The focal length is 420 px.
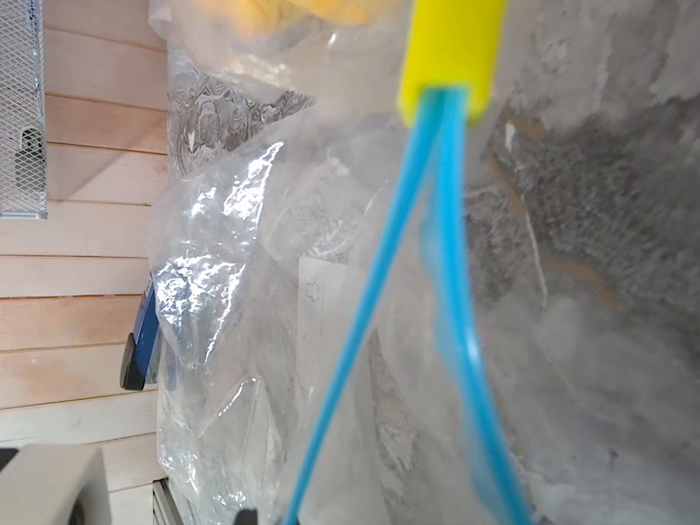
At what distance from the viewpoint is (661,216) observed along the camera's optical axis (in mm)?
109

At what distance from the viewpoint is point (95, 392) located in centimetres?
52.2

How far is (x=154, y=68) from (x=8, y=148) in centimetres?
22.1

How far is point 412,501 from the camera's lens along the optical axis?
16.6cm

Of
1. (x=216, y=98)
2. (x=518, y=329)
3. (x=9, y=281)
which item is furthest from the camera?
(x=9, y=281)

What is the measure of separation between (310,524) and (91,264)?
0.460 meters

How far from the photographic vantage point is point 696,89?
0.344ft

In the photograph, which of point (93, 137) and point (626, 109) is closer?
point (626, 109)

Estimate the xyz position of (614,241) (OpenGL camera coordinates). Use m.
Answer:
(0.060, 0.004, -0.115)

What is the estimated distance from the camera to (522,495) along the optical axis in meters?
0.131

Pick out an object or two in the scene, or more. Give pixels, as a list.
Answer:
- yellow slider (453,26)
- blue zipper (367,327)

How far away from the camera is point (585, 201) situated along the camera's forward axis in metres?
0.121

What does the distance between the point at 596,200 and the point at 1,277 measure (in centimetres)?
59.6

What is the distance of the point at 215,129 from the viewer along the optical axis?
32.4 centimetres

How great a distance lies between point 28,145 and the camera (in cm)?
37.8

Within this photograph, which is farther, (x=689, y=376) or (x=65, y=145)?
(x=65, y=145)

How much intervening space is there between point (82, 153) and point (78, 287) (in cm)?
16.6

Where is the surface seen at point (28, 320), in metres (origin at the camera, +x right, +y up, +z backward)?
(-0.422, -0.069, -0.466)
